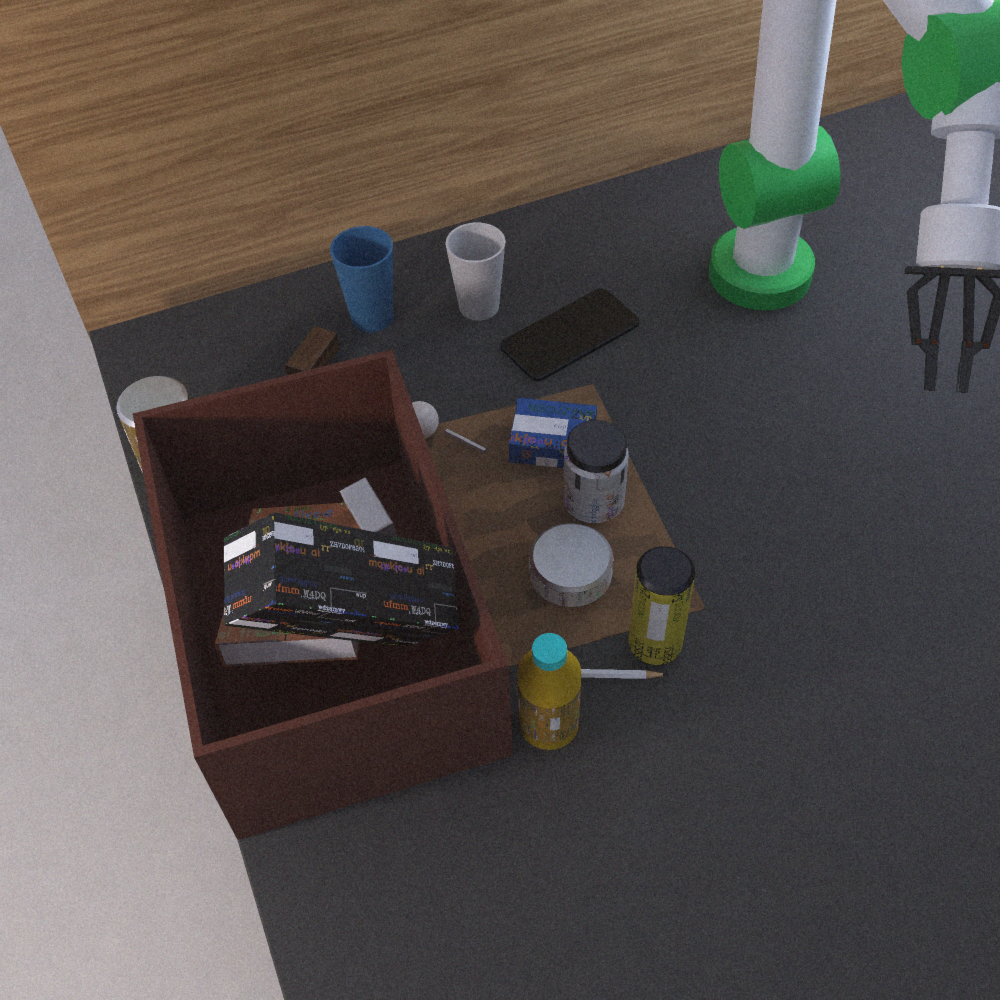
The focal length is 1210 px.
(1) What's the distance to the point at (293, 89) from the camera position? (in feet)
Solution: 4.8 feet.
(2) What's the distance to the can at (570, 565) from the camera position? (in feet)
Solution: 4.0 feet.
(3) What's the distance to the block at (314, 351) from the camera position? (in feet)
Solution: 4.6 feet.
(4) What's the distance to the bottle at (549, 693) from the camera position? (in feet)
Solution: 3.5 feet.
(5) What's the distance to the point at (406, 758) from the camera position? (in feet)
Solution: 3.5 feet.
